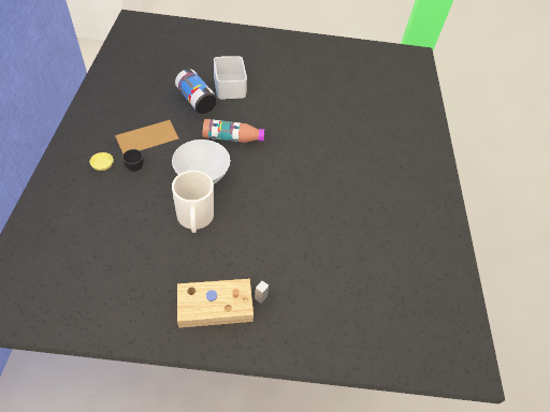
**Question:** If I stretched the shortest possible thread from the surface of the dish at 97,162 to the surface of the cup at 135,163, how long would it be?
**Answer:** 0.026 meters.

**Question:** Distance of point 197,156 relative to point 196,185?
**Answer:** 0.132 meters.

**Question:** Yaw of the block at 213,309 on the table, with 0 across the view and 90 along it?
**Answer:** 7 deg.

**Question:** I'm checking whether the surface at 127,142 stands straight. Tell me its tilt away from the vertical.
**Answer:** 77 deg.

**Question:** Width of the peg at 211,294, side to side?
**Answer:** 0.021 meters.

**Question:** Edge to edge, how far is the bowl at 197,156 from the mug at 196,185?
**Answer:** 0.008 meters.

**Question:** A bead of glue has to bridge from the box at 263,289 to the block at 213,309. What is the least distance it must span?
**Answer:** 0.008 meters.

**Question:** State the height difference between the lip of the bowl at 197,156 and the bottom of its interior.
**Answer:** 0.052 meters.

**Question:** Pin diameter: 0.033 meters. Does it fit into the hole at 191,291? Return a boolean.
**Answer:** False

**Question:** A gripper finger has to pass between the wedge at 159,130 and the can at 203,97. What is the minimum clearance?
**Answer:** 0.072 meters.

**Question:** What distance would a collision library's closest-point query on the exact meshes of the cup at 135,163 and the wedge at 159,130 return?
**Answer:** 0.024 meters.

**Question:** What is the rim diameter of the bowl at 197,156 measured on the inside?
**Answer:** 0.132 meters.

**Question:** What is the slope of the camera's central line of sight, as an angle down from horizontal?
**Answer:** 53 deg.

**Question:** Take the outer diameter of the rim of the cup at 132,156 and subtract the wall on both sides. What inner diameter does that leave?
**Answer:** 0.044 meters.

